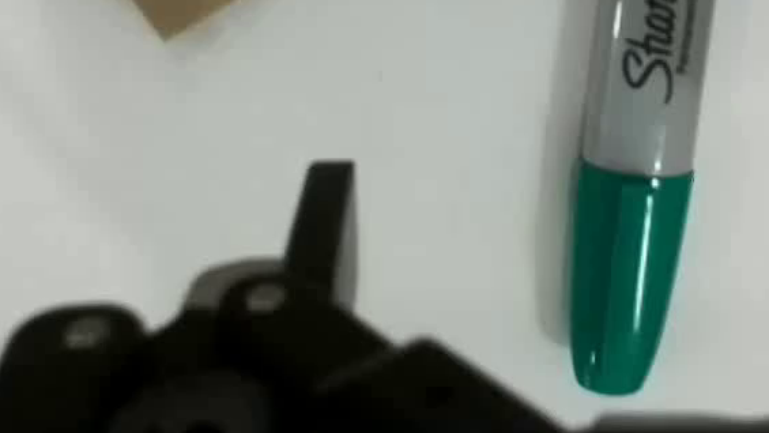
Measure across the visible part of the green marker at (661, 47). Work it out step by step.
Physical size ≈ 2.1 cm
Edge pixels: (594, 38), (705, 53)
Size in the image = √((705 − 594)² + (53 − 38)²) = 112 px
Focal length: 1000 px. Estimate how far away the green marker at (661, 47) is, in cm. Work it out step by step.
Depth = focal length × physical size / size in the image = 1000 × 2.1 / 112 = 18.8 cm
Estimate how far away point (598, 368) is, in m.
0.214
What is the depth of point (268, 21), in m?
0.202
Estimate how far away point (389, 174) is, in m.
0.212
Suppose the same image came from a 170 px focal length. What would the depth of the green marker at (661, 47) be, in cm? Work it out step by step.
Depth = focal length × physical size / size in the image = 170 × 2.1 / 112 = 3.2 cm
